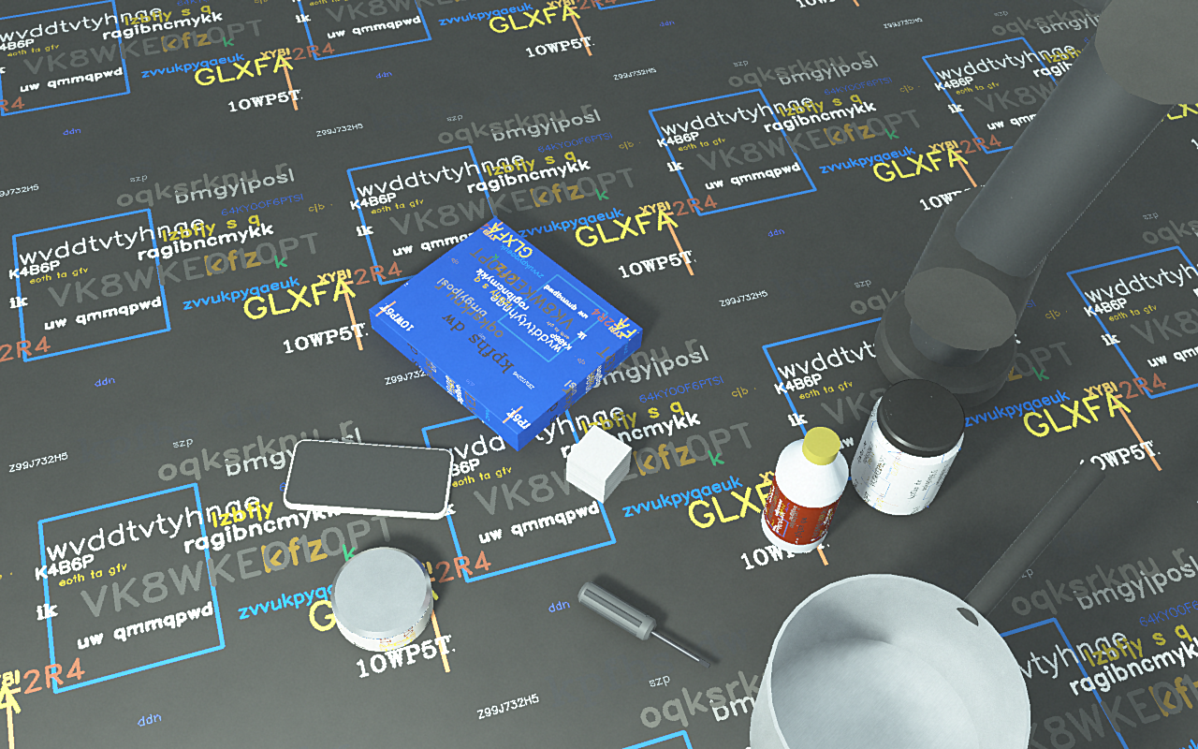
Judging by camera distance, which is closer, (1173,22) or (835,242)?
(1173,22)

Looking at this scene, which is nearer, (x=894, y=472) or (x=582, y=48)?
(x=894, y=472)

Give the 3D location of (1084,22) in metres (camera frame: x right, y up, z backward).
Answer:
(0.605, 0.438, -1.626)

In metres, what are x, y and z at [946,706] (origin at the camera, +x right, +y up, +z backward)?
(0.293, -0.280, -1.100)

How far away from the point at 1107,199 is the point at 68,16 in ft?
4.01

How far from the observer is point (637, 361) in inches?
51.06

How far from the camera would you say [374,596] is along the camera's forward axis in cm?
110.1

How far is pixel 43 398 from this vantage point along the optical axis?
124.2 cm

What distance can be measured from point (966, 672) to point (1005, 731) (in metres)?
0.07

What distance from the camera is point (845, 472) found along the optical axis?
1.11m

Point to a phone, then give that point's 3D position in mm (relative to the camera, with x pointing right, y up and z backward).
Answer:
(369,479), at (-211, -97, -1197)

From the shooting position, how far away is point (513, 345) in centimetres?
126.3

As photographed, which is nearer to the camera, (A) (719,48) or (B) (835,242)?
(B) (835,242)

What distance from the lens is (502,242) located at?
133.8 centimetres

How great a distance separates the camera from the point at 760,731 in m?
1.02

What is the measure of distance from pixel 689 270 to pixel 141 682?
663mm

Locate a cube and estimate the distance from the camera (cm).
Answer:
(598, 463), 117.8 cm

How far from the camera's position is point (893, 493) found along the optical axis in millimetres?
1175

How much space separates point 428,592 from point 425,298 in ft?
1.05
